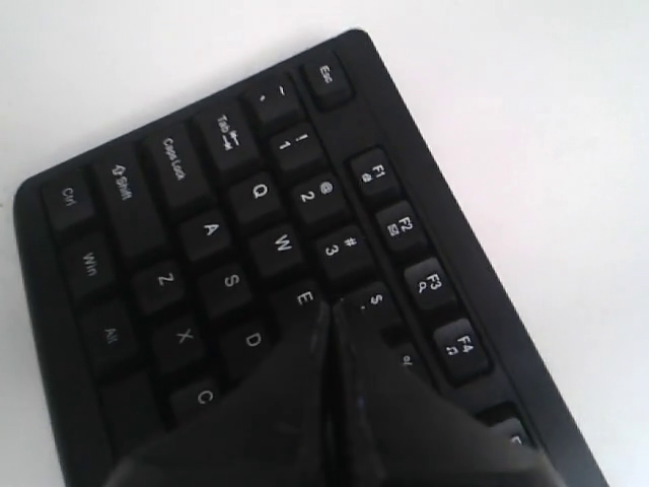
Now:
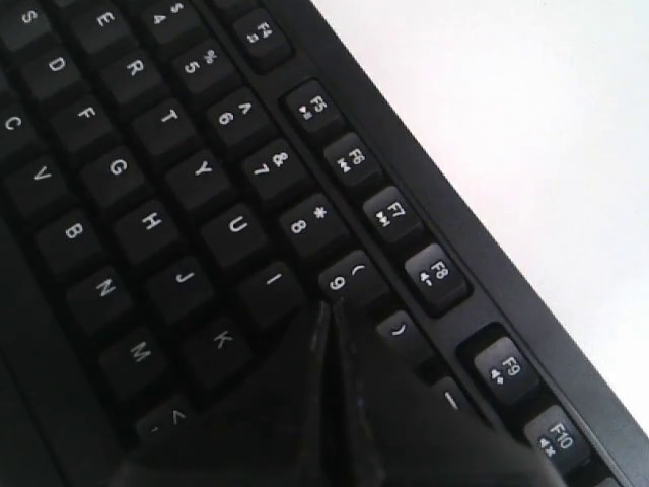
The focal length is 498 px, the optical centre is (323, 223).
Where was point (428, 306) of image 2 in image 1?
moved
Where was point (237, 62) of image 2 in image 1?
[432, 370]
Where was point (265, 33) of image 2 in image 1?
[466, 348]
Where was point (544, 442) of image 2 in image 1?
out of view
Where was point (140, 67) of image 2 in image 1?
hidden
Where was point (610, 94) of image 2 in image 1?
out of view
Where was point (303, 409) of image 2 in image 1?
on the gripper
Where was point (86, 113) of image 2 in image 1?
hidden
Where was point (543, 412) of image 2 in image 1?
out of view
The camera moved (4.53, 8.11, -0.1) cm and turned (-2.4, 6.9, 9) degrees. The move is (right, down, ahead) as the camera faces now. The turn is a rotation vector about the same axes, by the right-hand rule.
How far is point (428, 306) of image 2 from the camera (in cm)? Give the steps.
Same point in image 1: it moved, so can't triangulate
Estimated depth: about 12.9 cm
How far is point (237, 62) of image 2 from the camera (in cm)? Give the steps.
Same point in image 1: (432, 370)
Lens distortion: small
Without the rotation = (432, 370) rotated by (2.4, -6.9, -9) degrees = (389, 331)
Disparity in y = 331 - 62 = 269 px
Pixels from centre = 331 - 223 = 108 px
Depth = (focal length * move down - pixels from centre * move ahead) / disparity = (498 * 8.11 - 108 * (-0.1)) / 269 = (4038.78 - (-10.8)) / 269 = 4049.58 / 269 = 15.1 cm
